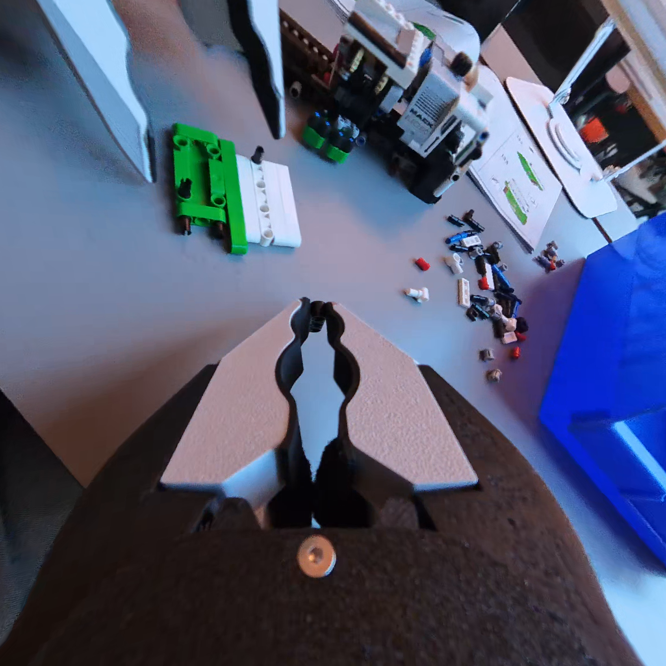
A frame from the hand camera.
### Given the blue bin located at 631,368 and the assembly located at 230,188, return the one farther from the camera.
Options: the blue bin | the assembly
the blue bin

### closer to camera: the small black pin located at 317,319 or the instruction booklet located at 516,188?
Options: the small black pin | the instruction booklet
the small black pin

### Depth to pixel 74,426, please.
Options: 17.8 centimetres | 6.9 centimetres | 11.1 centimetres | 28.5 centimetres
11.1 centimetres

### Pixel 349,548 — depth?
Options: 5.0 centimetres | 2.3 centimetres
5.0 centimetres

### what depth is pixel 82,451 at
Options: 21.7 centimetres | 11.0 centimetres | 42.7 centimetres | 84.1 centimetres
11.0 centimetres

